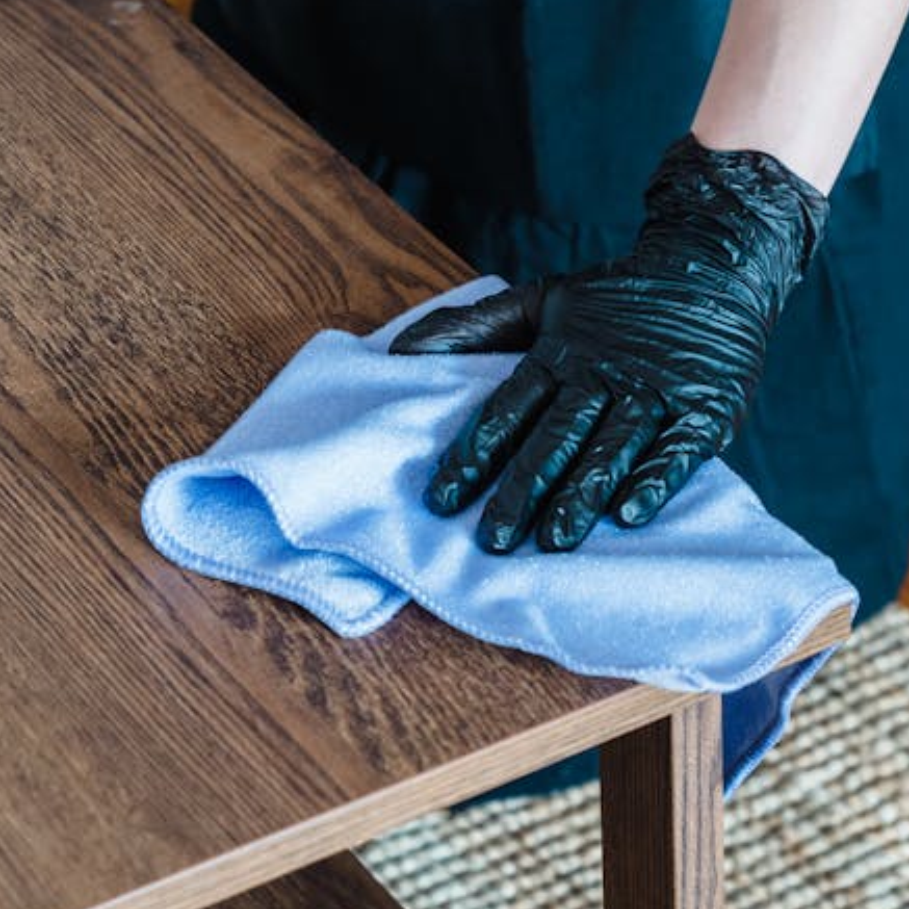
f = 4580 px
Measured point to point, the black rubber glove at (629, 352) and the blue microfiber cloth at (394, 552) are 0.16 metres apart.
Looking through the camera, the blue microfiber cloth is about 1.78 metres away.
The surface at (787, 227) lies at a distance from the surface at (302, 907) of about 0.40 metres.
